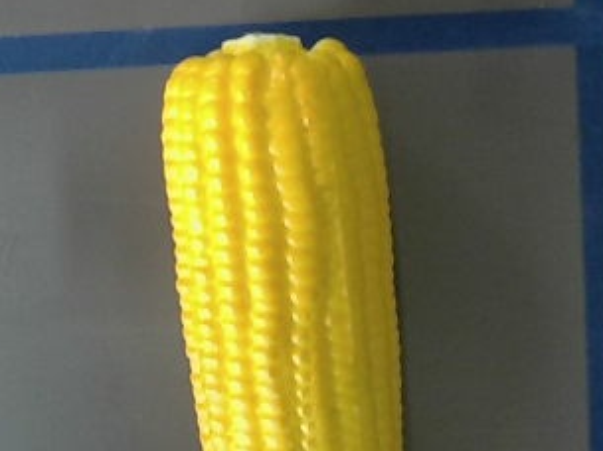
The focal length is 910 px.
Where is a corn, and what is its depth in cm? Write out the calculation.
Location: (273, 171)
Edge pixels: (186, 349), (396, 331)
Size in the image = sqrt((396 - 186)^2 + (349 - 331)^2) = 211 px
Actual size ≈ 4.9 cm
Depth = focal length * actual size / size in the image = 910 * 4.9 / 211 = 21.1 cm
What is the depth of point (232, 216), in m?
0.198
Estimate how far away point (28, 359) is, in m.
0.245
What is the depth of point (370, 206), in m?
0.203
